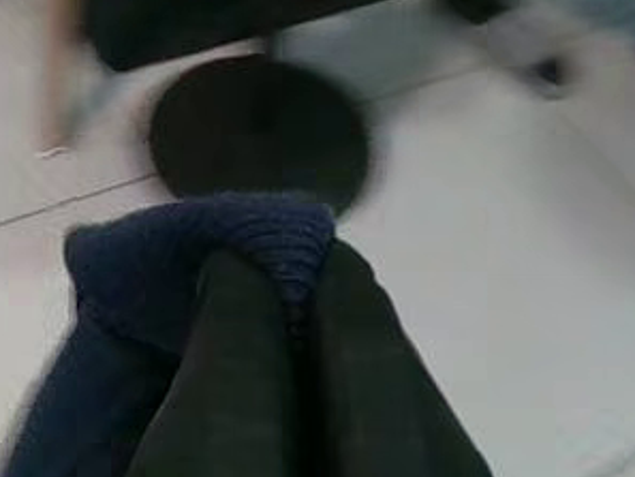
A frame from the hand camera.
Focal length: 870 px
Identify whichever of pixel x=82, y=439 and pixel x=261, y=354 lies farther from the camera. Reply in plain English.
I think pixel x=82, y=439.
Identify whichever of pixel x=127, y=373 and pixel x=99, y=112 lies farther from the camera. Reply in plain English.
I think pixel x=99, y=112.
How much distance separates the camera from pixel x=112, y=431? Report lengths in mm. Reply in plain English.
Its depth is about 108 millimeters.
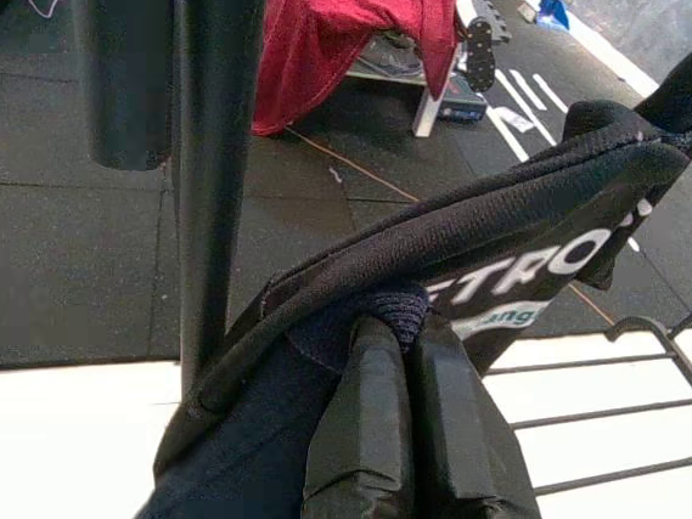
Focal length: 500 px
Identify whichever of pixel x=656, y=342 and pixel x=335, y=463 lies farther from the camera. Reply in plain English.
I think pixel x=656, y=342.
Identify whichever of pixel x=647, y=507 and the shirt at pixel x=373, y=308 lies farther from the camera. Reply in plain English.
I think pixel x=647, y=507.
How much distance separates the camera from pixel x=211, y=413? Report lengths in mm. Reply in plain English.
Its depth is about 133 millimeters.
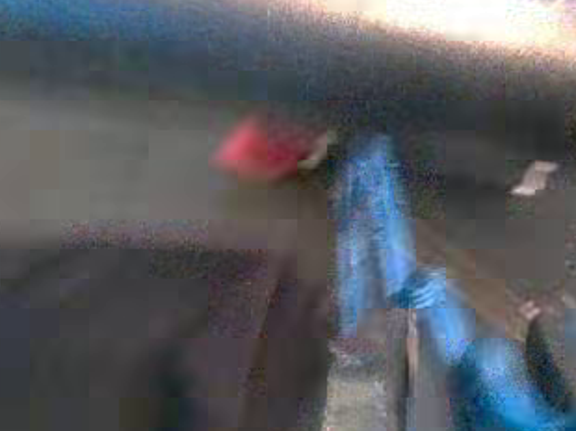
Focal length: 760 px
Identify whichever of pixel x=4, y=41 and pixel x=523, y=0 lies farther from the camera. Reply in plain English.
I think pixel x=4, y=41.
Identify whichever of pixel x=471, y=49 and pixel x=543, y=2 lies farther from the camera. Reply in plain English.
I think pixel x=471, y=49.
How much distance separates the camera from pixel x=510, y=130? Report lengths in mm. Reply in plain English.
Its depth is about 113 millimeters.
